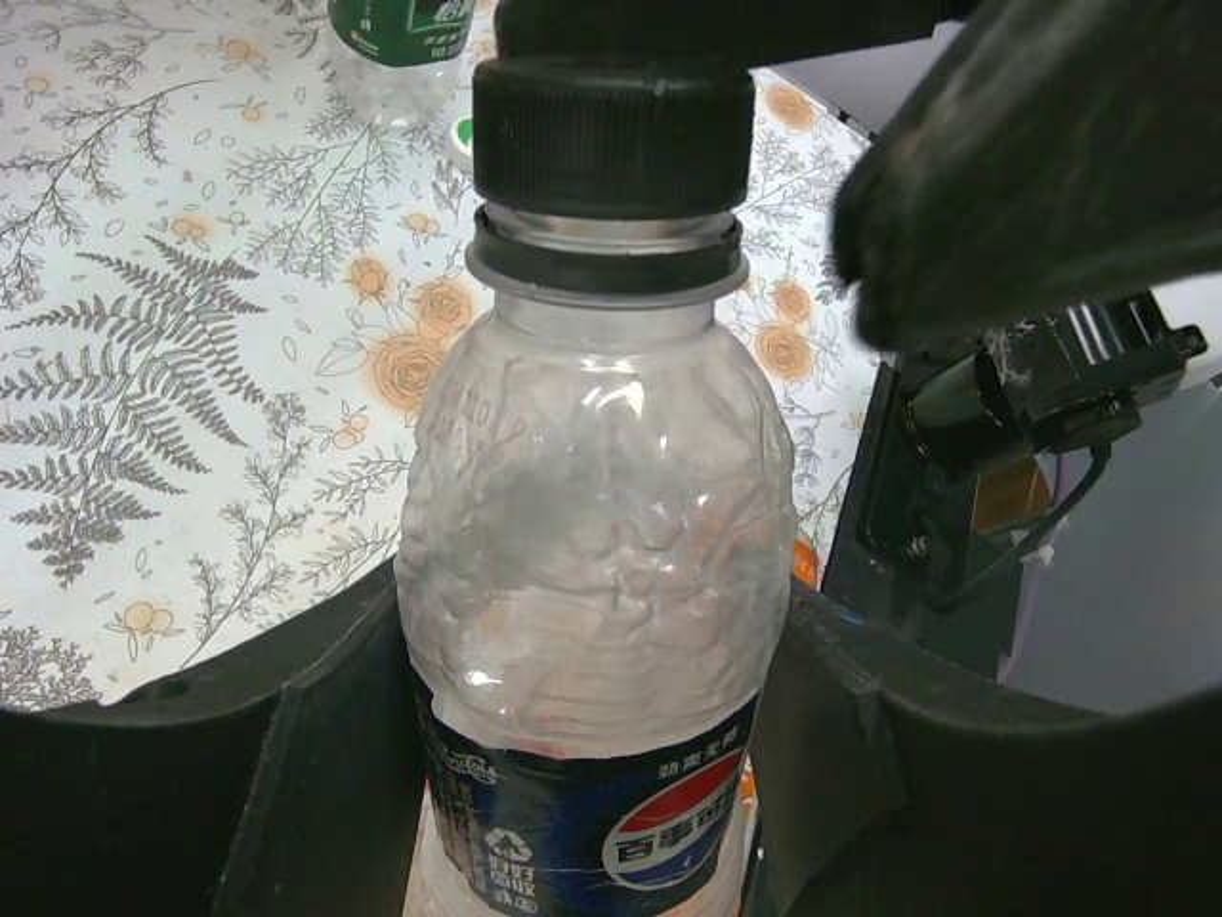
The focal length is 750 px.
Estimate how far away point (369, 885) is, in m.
0.094
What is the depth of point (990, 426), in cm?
41.1
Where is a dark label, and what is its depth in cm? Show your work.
Position in the image: (396, 33)
Endpoints: (337, 33), (466, 33)
Apparent size = 466 − 337 = 129 px
Actual size ≈ 6.1 cm
Depth = focal length × actual size ÷ apparent size = 750 × 6.1 ÷ 129 = 35.5 cm
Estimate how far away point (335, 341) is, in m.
0.347
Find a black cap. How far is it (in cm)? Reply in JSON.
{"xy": [587, 142], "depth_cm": 6.9}
